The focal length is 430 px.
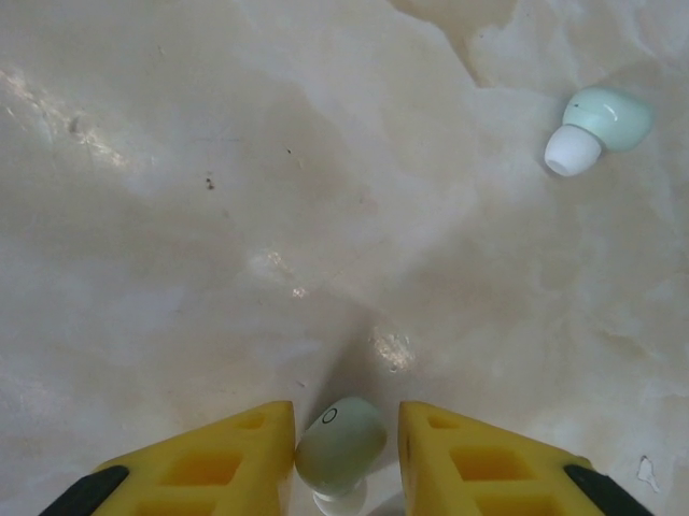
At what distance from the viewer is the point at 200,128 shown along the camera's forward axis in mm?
83

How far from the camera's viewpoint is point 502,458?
0.071 meters

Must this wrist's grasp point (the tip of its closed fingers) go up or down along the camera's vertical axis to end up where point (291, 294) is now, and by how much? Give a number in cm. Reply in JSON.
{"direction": "up", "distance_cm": 2.8}

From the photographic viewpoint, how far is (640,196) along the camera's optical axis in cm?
12.3

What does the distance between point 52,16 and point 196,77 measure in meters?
0.025

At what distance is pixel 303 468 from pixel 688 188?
13.8 centimetres

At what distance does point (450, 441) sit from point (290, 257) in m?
0.048

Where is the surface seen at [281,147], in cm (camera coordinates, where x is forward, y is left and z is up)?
(8.8, 1.3, 2.4)

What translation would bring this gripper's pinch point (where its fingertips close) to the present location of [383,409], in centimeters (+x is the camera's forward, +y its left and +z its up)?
(1.1, -0.9, -0.1)

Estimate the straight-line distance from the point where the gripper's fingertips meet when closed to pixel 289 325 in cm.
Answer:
2.5

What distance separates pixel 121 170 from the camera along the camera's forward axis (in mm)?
79

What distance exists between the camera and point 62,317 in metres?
0.079

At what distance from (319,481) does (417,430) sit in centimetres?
2.7

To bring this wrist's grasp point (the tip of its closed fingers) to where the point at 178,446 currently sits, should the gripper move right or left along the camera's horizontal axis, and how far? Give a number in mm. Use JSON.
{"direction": "left", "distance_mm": 29}

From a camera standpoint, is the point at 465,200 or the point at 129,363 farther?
the point at 465,200

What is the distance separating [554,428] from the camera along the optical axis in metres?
0.123

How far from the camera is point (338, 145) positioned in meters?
0.092

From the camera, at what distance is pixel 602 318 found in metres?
0.124

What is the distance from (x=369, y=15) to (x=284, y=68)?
0.074 feet

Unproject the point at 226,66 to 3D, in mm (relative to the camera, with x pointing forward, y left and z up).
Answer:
(83, 23, 39)

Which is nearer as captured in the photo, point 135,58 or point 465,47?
point 135,58

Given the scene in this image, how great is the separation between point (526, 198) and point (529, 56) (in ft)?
0.115

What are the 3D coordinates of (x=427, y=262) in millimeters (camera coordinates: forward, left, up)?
(103, -20, 0)

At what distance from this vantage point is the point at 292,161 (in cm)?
8.9
